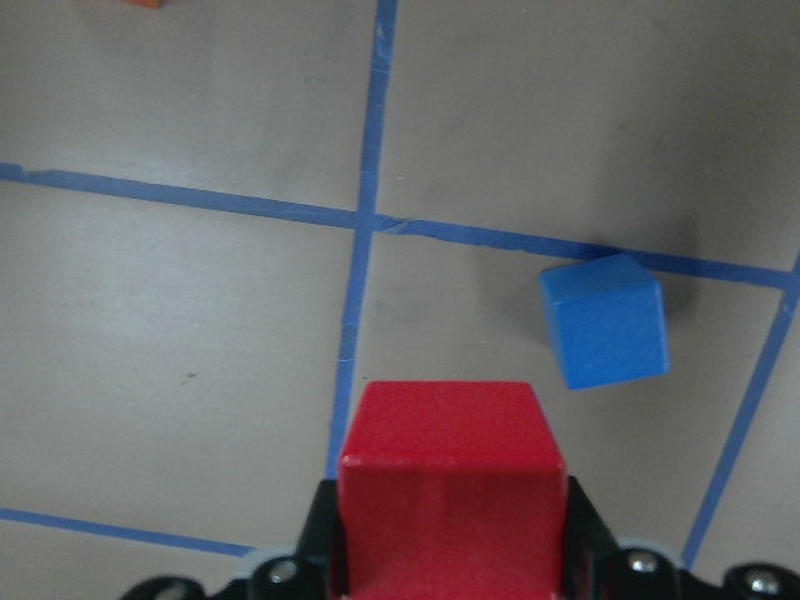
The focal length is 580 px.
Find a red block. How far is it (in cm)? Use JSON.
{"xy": [454, 475], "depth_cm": 12.5}
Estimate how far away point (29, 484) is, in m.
0.390
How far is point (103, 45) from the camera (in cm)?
29.5
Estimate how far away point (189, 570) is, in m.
0.407
